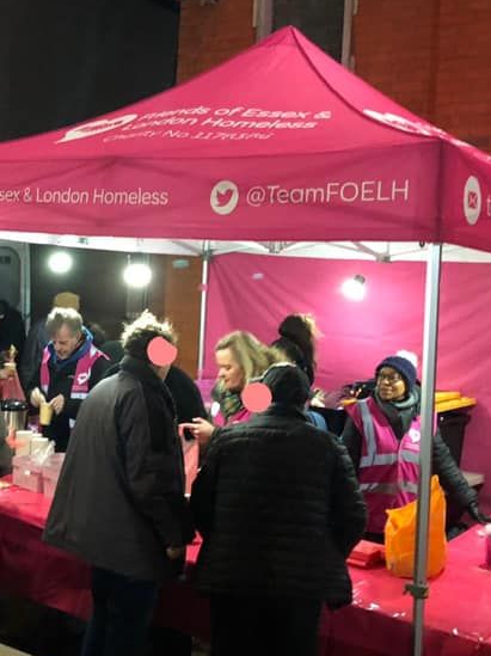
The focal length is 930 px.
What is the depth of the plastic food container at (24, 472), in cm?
509.0
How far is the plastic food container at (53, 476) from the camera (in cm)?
503.1
